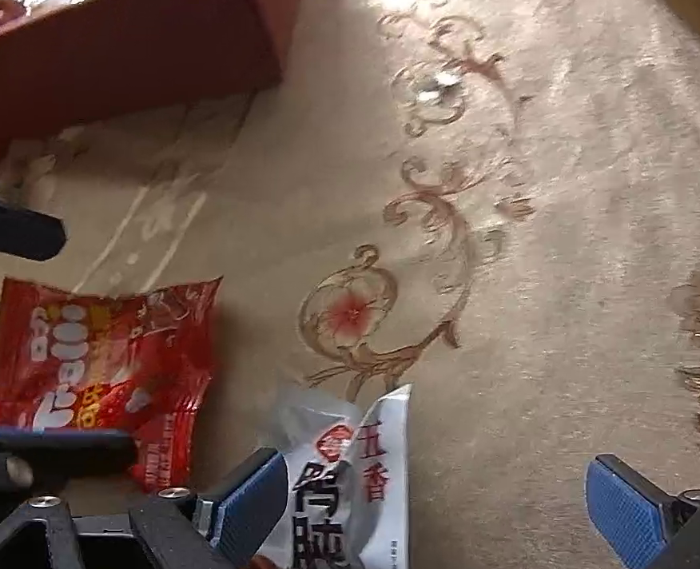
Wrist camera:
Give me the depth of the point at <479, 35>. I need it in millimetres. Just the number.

238

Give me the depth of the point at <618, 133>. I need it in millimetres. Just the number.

202

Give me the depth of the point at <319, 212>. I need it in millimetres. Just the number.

213

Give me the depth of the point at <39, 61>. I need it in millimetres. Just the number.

227

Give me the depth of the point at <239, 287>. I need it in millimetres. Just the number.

206

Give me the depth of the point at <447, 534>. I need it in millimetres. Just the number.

157

